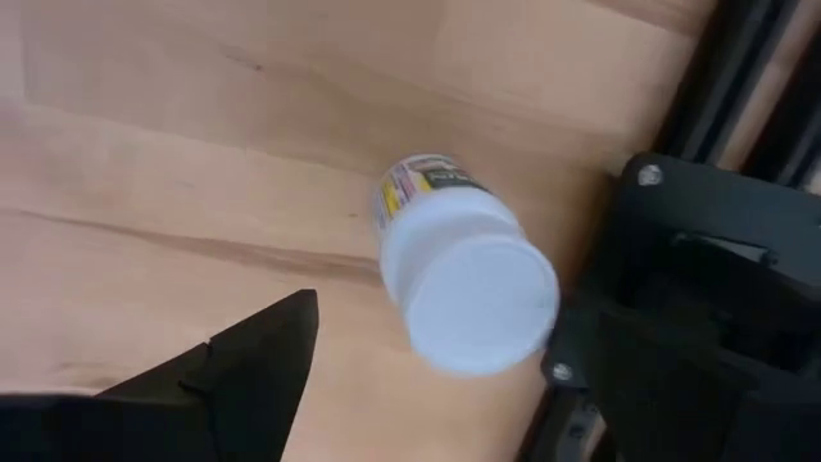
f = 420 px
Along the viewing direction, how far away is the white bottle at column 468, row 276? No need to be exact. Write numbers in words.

Four inches

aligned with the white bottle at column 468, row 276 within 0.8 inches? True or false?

True

